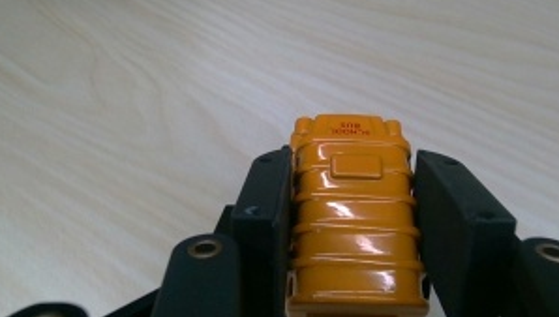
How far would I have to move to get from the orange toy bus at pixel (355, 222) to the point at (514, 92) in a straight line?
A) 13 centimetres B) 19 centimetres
A)
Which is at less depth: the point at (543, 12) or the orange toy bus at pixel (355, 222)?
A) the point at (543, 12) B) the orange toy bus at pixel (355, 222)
B)
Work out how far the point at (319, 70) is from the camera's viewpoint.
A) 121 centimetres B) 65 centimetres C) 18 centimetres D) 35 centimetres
C)
